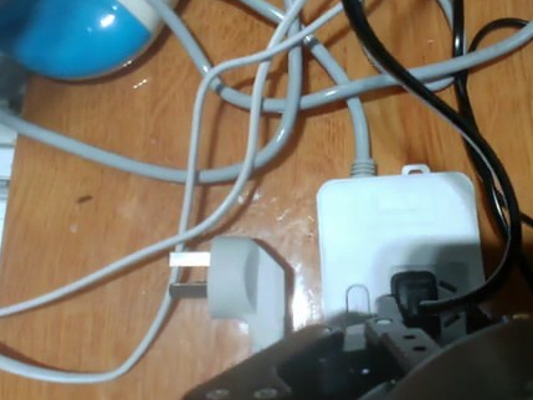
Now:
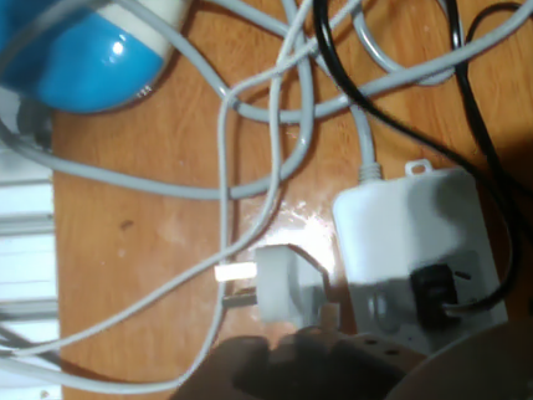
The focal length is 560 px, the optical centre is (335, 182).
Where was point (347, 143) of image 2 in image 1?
[332, 142]
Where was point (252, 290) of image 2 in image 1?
[205, 282]
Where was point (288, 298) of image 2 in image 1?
[243, 294]
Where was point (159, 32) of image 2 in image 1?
[151, 6]
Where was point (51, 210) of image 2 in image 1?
[9, 176]
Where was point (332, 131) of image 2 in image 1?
[317, 127]
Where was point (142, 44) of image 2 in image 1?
[131, 14]
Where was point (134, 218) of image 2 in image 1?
[95, 193]
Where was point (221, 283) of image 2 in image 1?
[174, 271]
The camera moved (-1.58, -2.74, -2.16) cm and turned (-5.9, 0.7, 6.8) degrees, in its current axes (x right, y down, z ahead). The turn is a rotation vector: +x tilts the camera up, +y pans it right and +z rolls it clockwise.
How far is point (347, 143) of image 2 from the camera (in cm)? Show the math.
In image 1: (332, 142)
Lens distortion: small
With the camera's turn undone = (332, 142) rotated by (5.9, -0.7, -6.8) degrees = (317, 85)
Shift in y = 85 - 143 = -58 px
Pixels from centre = 85 - 182 = -97 px
Depth = (focal length × move down - pixels from centre × move ahead) / shift = (560 × (-2.74) - (-97) × (-2.16)) / (-58) = (-1534.4 - 209.52) / (-58) = -1743.92 / (-58) = 30.1 cm
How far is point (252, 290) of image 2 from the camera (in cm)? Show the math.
In image 1: (205, 282)
Lens distortion: small
With the camera's turn undone = (205, 282) rotated by (5.9, -0.7, -6.8) degrees = (209, 239)
Shift in y = 239 - 290 = -51 px
Pixels from centre = 239 - 182 = 57 px
Depth = (focal length × move down - pixels from centre × move ahead) / shift = (560 × (-2.74) - 57 × (-2.16)) / (-51) = (-1534.4 - (-123.12)) / (-51) = -1411.28 / (-51) = 27.7 cm
